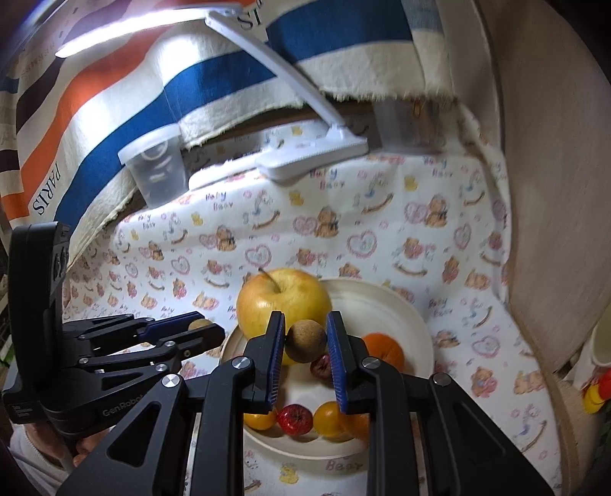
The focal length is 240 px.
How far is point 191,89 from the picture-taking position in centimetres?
21.7

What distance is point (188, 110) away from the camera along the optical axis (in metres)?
0.239

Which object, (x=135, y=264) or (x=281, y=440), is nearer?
(x=281, y=440)

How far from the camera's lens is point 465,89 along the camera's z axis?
200mm

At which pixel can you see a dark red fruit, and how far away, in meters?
[321,367], 0.181 meters

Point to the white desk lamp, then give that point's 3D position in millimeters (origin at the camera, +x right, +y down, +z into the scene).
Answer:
[313, 158], at (9, -105, 235)

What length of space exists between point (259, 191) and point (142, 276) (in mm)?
281

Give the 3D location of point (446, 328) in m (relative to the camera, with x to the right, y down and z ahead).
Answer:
(0.166, 0.084, 0.233)

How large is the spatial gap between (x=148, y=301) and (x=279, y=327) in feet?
1.190

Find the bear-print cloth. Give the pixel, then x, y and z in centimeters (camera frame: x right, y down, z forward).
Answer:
(420, 229), at (13.3, -3.2, 24.6)

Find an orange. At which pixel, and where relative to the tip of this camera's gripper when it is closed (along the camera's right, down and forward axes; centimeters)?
(384, 351), offset (5.9, 3.6, 3.3)

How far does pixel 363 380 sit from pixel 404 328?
159mm

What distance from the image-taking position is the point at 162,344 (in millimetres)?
126

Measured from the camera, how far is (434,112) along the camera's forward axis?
0.663ft

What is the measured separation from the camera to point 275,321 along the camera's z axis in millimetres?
110

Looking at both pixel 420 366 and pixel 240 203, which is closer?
pixel 420 366

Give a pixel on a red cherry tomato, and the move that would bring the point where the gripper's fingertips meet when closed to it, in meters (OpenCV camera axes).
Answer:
(295, 419), offset (-0.009, 0.085, 0.017)

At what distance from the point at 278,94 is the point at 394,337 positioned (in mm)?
354

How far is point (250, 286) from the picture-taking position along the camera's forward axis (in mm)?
207

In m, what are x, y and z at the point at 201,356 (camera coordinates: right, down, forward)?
(-0.122, 0.116, 0.240)

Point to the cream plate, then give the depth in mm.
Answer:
(397, 309), 223 mm

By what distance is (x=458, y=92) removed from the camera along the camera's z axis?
20.4 cm

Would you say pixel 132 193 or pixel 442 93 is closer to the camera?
pixel 442 93
